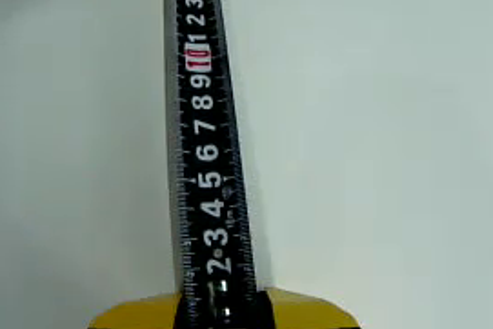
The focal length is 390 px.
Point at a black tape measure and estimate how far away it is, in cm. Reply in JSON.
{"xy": [211, 228], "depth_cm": 11.8}
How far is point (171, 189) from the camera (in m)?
0.137
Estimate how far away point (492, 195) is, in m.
0.133
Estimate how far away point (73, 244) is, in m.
0.137
